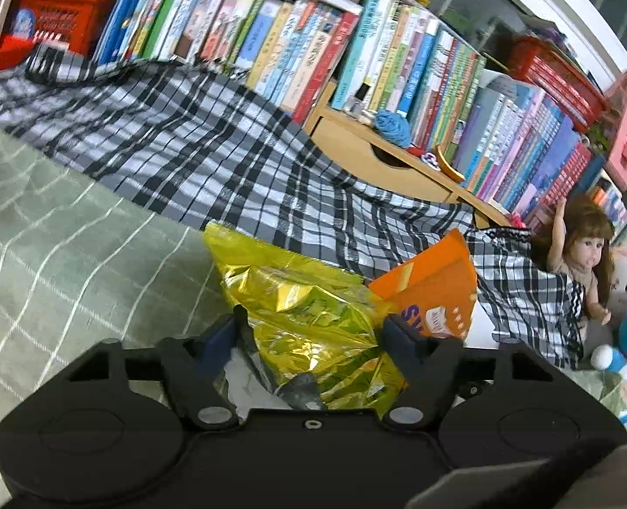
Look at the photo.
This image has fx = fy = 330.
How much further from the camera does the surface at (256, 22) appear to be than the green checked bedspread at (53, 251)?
23.6 cm, approximately.
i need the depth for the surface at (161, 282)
About 17.7 cm.
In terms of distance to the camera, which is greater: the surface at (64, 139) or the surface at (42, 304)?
It's the surface at (64, 139).
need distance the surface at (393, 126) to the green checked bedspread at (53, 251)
43.9 cm
